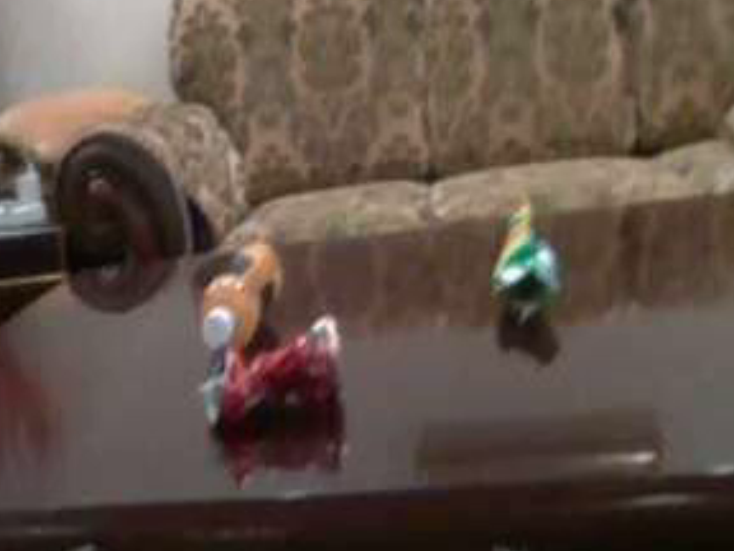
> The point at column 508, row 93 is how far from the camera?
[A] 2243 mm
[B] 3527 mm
[A]
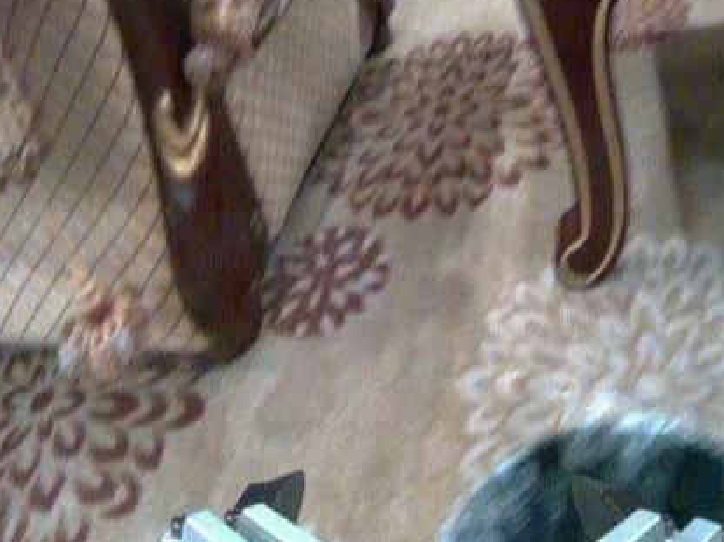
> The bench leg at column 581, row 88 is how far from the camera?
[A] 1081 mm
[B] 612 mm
[B]
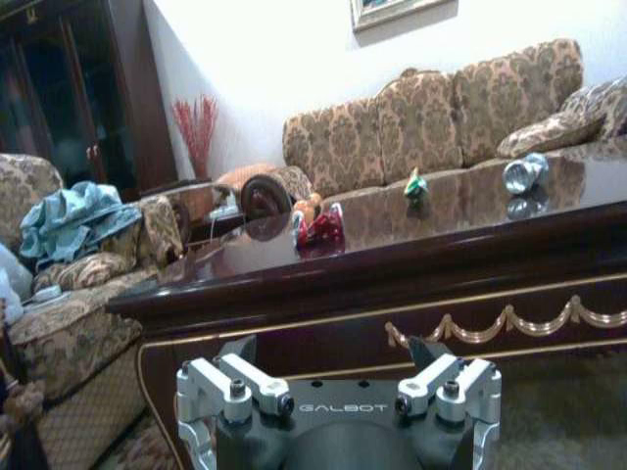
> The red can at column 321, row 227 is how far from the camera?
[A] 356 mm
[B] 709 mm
[B]
